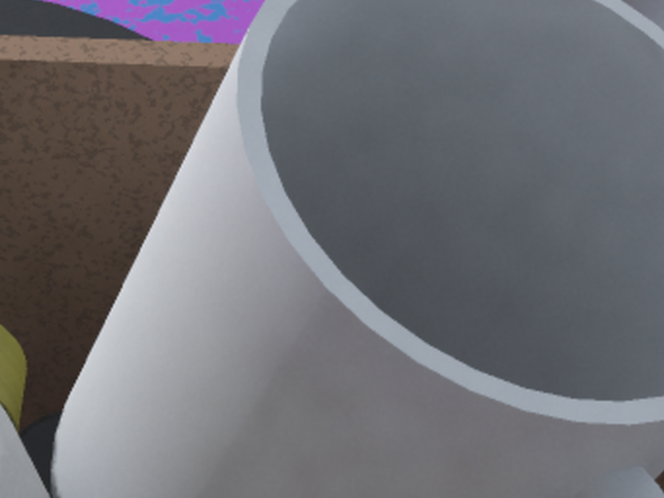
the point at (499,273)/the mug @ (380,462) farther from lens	the point at (499,273)
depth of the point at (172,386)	23.7 cm
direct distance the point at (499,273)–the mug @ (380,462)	7.9 cm
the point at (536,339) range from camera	29.0 cm
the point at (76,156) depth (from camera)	32.3 cm
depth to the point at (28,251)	33.7 cm
